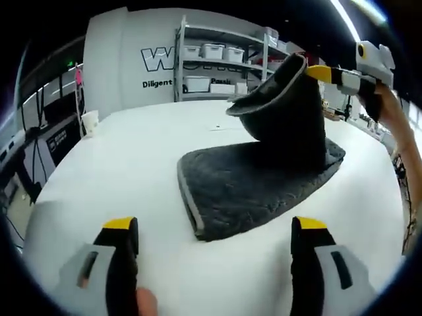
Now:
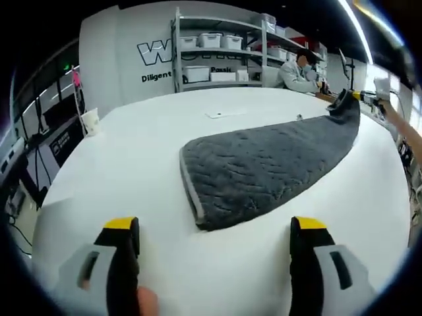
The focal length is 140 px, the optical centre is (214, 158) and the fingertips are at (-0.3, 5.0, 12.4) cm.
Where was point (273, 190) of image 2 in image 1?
[268, 204]
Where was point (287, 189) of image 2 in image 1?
[282, 202]
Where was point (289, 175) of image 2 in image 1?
[283, 189]
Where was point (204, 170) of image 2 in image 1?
[203, 183]
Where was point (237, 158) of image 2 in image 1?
[234, 172]
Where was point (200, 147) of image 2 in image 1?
[198, 159]
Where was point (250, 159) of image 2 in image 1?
[246, 174]
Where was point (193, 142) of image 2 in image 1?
[192, 154]
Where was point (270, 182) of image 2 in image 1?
[265, 196]
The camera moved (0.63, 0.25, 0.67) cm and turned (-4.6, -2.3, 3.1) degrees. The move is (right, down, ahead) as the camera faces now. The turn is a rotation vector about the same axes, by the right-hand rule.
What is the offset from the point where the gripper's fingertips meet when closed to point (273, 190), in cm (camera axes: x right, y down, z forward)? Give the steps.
Match in image 1: (268, 204)
Lens distortion: small
Without the rotation = (268, 204) rotated by (4.6, 2.3, -3.1) degrees = (275, 189)
Parallax in x = 275 - 273 = 2 px, too small to triangulate
Depth by eye ~ 13.5 cm
Right of the camera ~ 6.2 cm
Down from the camera ~ 3.4 cm
From the fingertips = (right, down, depth) - fingertips = (6.2, 3.4, 13.5) - (-0.3, 5.0, 12.4) = (6.5, -1.6, 1.1) cm
Between the fingers? no
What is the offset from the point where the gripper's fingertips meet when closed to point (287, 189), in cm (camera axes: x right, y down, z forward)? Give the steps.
Match in image 1: (282, 202)
Lens distortion: too large to triangulate
Depth by eye ~ 13.5 cm
Right of the camera ~ 8.1 cm
Down from the camera ~ 3.4 cm
From the fingertips = (right, down, depth) - fingertips = (8.1, 3.4, 13.5) - (-0.3, 5.0, 12.4) = (8.4, -1.6, 1.1) cm
Between the fingers? no
